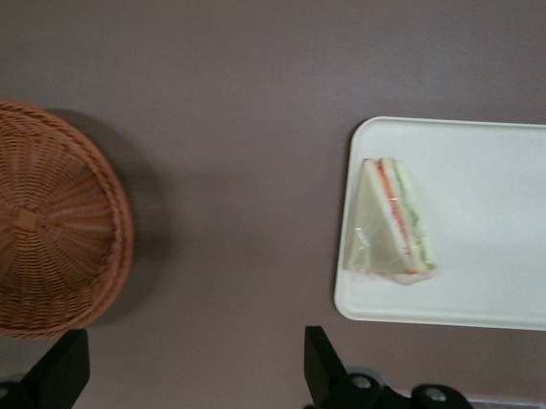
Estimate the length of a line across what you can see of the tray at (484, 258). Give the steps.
True size ≈ 26.9 cm
Opposite edges: (441, 324), (451, 121)
Size in pixels = sqrt((451 - 441)^2 + (324 - 121)^2) = 203 px
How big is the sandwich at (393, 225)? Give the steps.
True size ≈ 13.9 cm
Opposite edges: (387, 277), (402, 165)
Size in pixels = sqrt((402 - 387)^2 + (277 - 165)^2) = 113 px
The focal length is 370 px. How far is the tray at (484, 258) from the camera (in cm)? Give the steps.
Distance from the camera = focal length * true size / size in pixels = 370 * 26.9 / 203 = 49.0 cm
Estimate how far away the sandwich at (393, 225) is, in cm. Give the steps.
Distance from the camera = focal length * true size / size in pixels = 370 * 13.9 / 113 = 45.5 cm
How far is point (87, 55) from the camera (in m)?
0.441
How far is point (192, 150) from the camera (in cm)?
46.2
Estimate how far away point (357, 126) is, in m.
0.449
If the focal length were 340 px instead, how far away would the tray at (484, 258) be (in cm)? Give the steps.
Distance from the camera = focal length * true size / size in pixels = 340 * 26.9 / 203 = 45.1 cm
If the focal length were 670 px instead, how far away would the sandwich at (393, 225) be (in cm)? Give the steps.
Distance from the camera = focal length * true size / size in pixels = 670 * 13.9 / 113 = 82.4 cm
